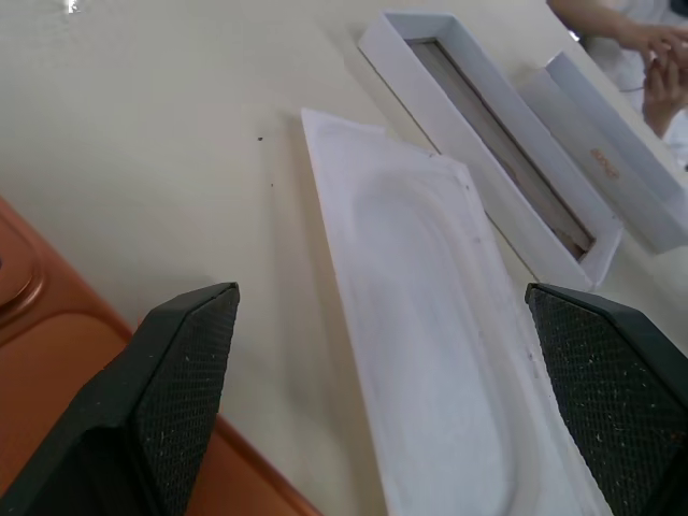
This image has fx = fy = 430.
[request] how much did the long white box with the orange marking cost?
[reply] i can't tell what it cost from this photo.
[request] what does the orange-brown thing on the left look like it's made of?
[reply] it looks like it's made of smooth, molded plastic.
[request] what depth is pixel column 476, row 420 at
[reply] around 0.14m
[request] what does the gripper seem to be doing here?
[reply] probably reaching to pick up a white tray
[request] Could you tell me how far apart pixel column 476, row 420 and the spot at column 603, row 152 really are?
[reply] around 0.28m
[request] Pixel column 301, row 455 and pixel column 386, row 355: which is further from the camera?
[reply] pixel column 386, row 355
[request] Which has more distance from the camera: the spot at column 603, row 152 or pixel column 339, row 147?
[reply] the spot at column 603, row 152
